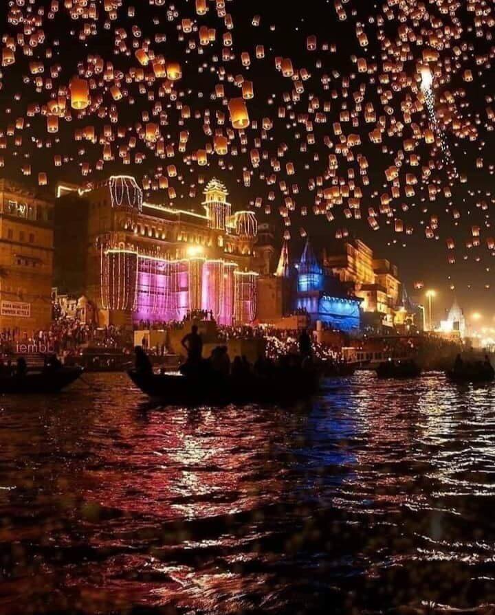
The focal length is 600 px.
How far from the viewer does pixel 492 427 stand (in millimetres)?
12258

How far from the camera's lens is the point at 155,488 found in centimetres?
659

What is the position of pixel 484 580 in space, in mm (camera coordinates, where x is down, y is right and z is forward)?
(1811, 1567, 3990)

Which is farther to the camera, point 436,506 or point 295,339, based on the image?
point 295,339

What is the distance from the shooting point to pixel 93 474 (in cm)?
733

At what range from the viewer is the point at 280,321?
6988 centimetres

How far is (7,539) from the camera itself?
484 cm

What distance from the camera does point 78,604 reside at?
3641 millimetres

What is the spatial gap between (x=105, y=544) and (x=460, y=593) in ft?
8.66

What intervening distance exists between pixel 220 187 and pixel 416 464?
68967mm

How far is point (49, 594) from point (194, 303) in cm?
6056

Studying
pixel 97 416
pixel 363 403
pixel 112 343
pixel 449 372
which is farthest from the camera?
pixel 112 343

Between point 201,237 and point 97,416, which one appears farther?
point 201,237

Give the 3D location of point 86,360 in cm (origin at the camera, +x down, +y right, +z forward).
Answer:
(371, -1130, 4228)

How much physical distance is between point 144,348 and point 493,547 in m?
44.6

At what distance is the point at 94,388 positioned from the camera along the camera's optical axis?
2491 cm

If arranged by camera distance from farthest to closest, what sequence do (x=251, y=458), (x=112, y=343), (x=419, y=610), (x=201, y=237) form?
(x=201, y=237), (x=112, y=343), (x=251, y=458), (x=419, y=610)

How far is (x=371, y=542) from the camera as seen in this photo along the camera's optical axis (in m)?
4.79

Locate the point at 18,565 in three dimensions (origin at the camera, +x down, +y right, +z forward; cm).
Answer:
(182, -161, 425)

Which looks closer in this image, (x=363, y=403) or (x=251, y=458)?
(x=251, y=458)

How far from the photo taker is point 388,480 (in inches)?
277

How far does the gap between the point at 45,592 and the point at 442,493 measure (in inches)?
168

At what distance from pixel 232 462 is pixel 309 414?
700cm
